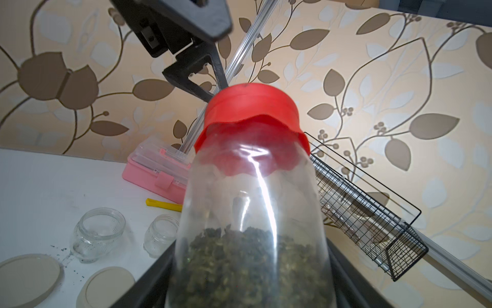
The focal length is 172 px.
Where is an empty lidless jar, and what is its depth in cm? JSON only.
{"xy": [97, 235], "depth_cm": 34.5}
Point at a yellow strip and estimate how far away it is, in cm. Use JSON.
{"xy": [161, 204], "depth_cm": 59.9}
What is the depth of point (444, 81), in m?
0.484
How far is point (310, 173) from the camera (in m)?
0.089
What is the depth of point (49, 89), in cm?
50.1
